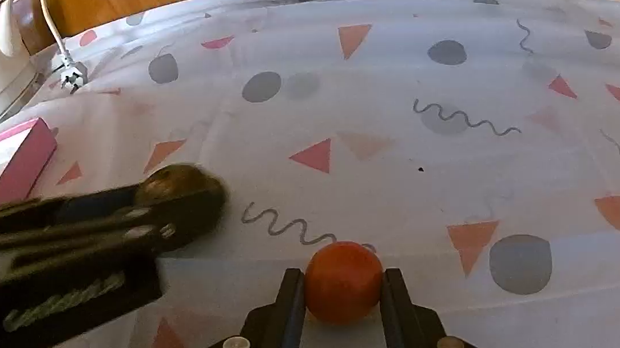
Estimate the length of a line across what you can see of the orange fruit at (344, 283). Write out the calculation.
Actual size ~ 3.0 cm
Endpoints: (344, 241), (344, 325)
Apparent size = 325 - 241 = 84 px
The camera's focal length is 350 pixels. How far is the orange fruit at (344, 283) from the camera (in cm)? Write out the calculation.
Distance from the camera = focal length * actual size / apparent size = 350 * 3.0 / 84 = 12.5 cm
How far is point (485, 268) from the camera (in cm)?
13.5
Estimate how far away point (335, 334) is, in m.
0.12
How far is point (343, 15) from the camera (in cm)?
30.2
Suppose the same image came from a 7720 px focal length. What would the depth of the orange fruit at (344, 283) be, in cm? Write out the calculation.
Distance from the camera = focal length * actual size / apparent size = 7720 * 3.0 / 84 = 275.7 cm
